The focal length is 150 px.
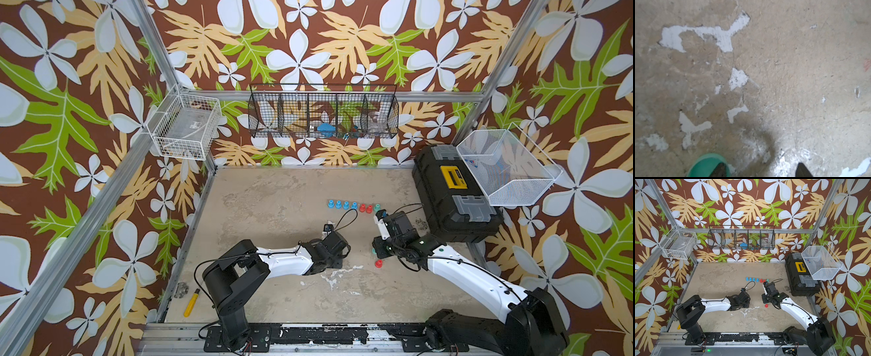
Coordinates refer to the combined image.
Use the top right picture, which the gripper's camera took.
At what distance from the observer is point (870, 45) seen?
0.452 feet

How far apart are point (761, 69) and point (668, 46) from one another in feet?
0.210

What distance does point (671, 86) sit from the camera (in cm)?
9.9

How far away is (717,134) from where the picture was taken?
0.104 meters

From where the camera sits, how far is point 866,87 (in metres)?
0.134

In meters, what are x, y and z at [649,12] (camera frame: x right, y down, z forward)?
(-0.066, -0.045, 0.098)

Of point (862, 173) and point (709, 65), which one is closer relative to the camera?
point (709, 65)

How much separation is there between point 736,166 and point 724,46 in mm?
81

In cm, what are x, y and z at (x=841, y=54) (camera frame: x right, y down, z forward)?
(8.2, -2.9, 13.0)

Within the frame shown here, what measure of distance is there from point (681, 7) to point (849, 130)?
0.164 metres

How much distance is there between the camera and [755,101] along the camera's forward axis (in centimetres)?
11.0

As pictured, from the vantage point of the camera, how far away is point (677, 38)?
0.331 ft

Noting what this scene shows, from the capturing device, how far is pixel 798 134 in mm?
117

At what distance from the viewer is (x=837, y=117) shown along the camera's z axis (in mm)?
125

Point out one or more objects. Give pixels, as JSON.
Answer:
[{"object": "green cap", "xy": [704, 173]}]

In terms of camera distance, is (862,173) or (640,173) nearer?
(640,173)

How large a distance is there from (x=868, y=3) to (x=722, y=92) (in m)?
0.163
